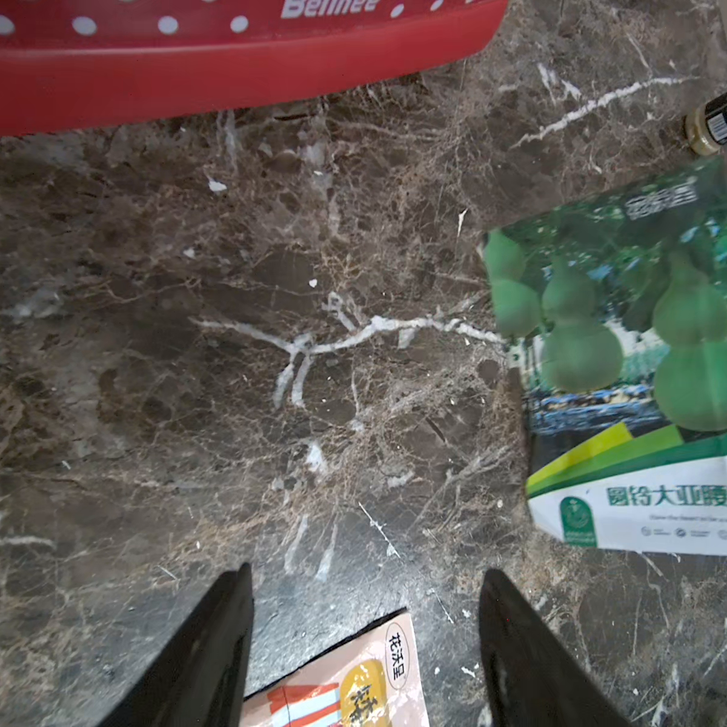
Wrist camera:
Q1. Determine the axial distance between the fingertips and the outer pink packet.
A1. ~0.040 m

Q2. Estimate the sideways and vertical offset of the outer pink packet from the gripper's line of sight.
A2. 0.000 m to the left / 0.117 m down

